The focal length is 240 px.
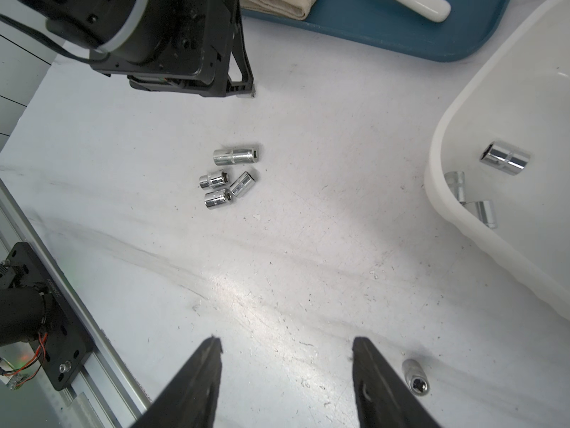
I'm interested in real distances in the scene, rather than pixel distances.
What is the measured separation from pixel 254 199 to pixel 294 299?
104 mm

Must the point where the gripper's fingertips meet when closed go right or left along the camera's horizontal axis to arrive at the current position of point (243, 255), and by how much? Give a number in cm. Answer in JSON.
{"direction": "left", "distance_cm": 4.5}

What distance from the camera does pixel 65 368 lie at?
11.33 inches

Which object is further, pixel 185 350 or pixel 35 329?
pixel 35 329

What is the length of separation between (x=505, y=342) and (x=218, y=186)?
0.935 ft

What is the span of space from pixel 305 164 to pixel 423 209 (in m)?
0.12

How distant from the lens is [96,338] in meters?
0.30

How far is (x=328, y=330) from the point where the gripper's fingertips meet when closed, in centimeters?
14.1

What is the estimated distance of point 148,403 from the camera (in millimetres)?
267

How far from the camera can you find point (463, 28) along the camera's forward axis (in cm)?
21.5

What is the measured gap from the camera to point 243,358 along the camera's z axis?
0.24m

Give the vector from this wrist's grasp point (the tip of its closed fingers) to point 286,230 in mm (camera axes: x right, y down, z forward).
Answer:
(0, -35, 149)

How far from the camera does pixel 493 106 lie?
0.20 metres

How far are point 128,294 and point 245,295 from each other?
155mm

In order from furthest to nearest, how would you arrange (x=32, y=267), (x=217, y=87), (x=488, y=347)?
(x=32, y=267)
(x=488, y=347)
(x=217, y=87)

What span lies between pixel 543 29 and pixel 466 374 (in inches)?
9.38

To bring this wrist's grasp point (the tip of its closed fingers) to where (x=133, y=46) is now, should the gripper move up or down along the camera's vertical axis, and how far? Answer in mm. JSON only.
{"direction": "up", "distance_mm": 133}

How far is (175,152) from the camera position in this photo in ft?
0.98

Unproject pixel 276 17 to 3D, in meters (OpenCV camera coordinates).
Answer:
(-0.009, -0.206, 0.269)

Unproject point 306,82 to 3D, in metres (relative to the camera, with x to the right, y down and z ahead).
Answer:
(0.024, -0.131, 0.257)

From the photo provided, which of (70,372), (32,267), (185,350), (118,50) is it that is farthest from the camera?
(32,267)

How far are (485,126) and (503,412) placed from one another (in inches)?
8.28

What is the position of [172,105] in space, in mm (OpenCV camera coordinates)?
(-143, -129, 308)

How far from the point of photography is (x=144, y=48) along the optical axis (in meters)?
0.13

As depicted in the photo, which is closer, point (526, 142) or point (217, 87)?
point (217, 87)

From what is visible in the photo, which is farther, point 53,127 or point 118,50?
point 53,127

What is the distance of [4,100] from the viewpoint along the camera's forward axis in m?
0.40
